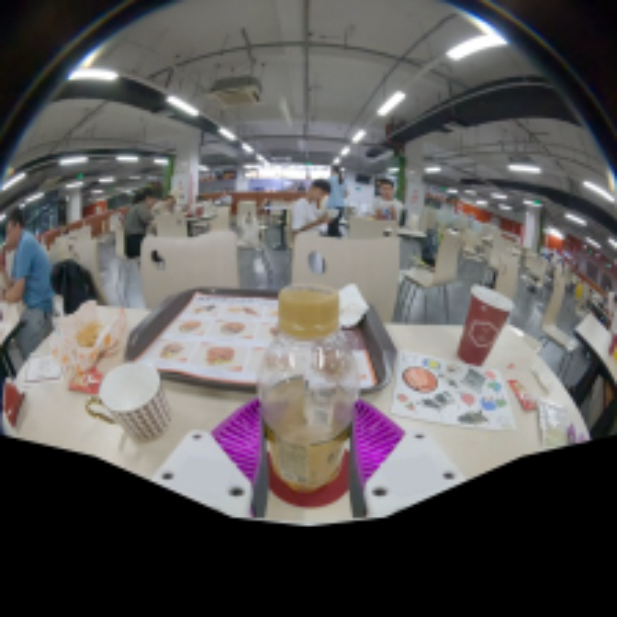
the red paper cup depth from viewpoint - 31.2 centimeters.
pixel of the tray - (x=216, y=342)
